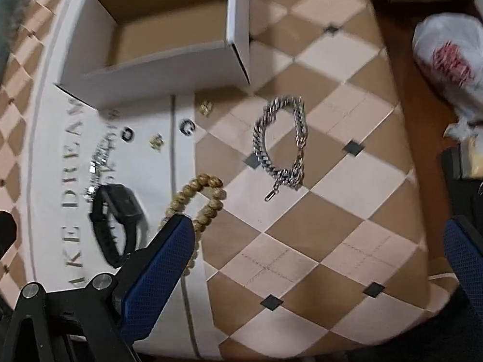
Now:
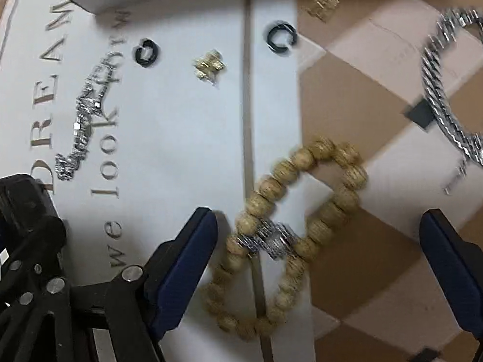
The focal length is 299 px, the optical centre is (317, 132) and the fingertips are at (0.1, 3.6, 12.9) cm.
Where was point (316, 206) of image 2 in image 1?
[202, 207]
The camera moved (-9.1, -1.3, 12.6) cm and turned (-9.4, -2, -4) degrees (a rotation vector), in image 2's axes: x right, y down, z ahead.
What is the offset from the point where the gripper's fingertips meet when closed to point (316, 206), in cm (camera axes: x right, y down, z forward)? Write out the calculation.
Match in image 1: (202, 207)
Lens distortion: too large to triangulate
Depth ≈ 12.0 cm
Right of the camera = (x - centre x) * depth / focal length = (316 - 317) * 12.0 / 299 = 0.0 cm
Down from the camera = (y - centre y) * depth / focal length = (206 - 132) * 12.0 / 299 = 3.0 cm
From the fingertips = (right, down, depth) - fingertips = (0.0, 3.0, 12.0) - (0.1, 3.6, 12.9) = (-0.1, -0.6, -0.9) cm
If I closed now, would that point be between the fingertips? yes
